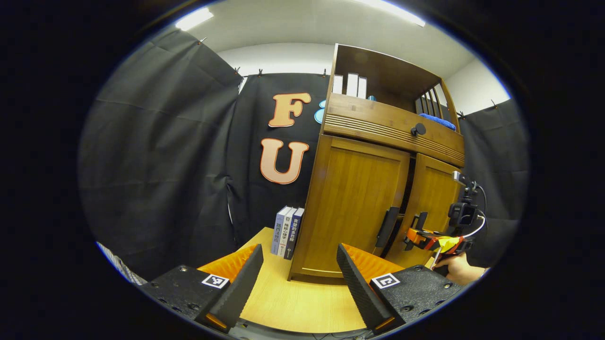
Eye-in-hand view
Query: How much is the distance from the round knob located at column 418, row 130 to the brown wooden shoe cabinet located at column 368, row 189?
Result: 24.6 centimetres
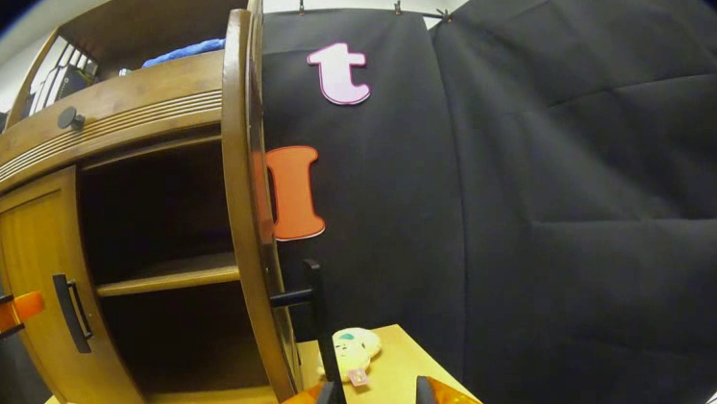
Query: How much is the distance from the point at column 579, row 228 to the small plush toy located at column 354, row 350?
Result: 72.3 centimetres
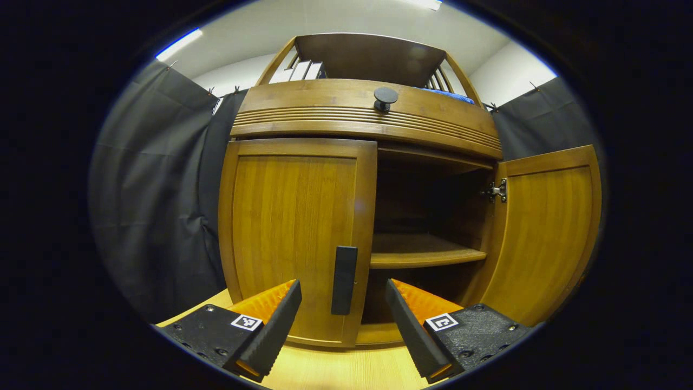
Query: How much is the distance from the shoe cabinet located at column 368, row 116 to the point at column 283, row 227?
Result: 25.0 centimetres
